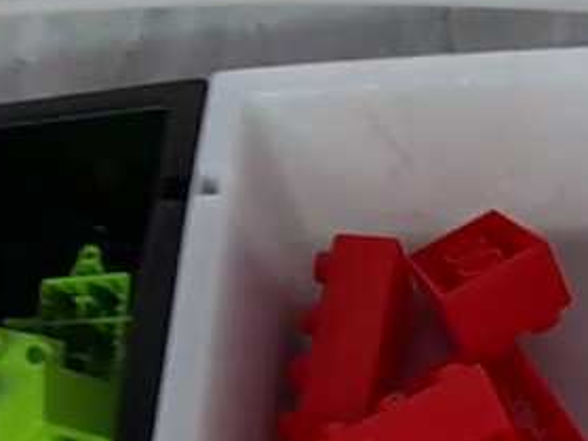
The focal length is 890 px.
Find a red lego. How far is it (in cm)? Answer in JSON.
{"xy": [494, 279], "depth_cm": 21.6}
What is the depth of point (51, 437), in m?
0.22
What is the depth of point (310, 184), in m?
0.25
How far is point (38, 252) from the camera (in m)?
0.31
